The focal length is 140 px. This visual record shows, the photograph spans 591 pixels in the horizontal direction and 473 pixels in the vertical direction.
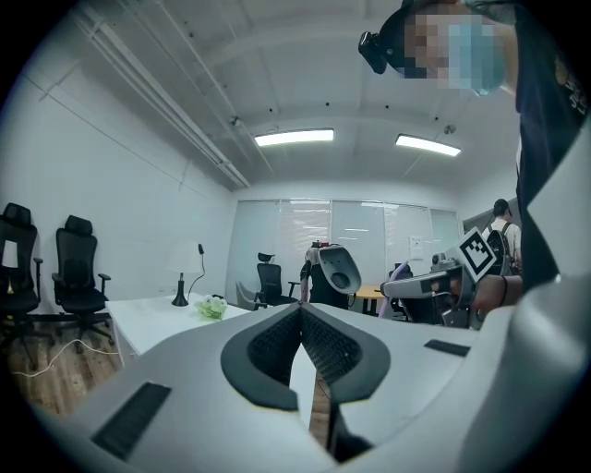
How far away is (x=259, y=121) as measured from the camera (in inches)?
87.54

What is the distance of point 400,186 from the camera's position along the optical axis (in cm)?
258.9

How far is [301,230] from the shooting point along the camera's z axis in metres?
2.822

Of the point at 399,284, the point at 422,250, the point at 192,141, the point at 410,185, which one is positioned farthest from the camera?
the point at 410,185

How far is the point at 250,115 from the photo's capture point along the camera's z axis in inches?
87.14

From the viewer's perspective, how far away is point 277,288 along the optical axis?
230.8 cm

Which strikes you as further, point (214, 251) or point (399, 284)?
point (214, 251)

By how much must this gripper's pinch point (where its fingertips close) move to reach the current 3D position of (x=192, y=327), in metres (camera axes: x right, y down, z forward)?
(-0.442, 0.325, 0.327)

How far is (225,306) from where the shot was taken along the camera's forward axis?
2.164ft

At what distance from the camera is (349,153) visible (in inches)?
113.34

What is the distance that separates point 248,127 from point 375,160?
2887 millimetres

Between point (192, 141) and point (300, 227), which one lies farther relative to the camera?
point (300, 227)

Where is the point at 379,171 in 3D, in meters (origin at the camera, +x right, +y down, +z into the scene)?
(1.864, -1.484, 2.747)

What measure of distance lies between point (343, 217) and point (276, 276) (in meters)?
1.725

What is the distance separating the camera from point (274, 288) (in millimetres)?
2192

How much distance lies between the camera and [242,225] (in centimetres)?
311.6

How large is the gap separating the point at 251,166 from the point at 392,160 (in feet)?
11.586

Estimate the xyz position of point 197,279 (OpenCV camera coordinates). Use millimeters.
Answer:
(-1987, 858, 2365)

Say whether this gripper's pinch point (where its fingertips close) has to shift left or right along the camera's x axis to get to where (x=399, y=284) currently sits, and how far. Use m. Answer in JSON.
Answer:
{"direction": "right", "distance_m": 0.150}

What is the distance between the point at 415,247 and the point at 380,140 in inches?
90.60

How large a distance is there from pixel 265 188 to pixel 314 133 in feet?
5.902

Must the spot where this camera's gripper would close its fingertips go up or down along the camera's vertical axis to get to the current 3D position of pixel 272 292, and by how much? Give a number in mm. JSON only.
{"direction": "down", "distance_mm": 872}

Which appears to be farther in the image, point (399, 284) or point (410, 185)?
point (410, 185)

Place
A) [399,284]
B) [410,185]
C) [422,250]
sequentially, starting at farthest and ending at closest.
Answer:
[410,185], [422,250], [399,284]

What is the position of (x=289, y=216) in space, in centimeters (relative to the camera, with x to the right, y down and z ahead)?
(-16.3, -42.1, 293.7)

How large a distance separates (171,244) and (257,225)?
5.648 feet

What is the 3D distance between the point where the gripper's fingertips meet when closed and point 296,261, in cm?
263.6
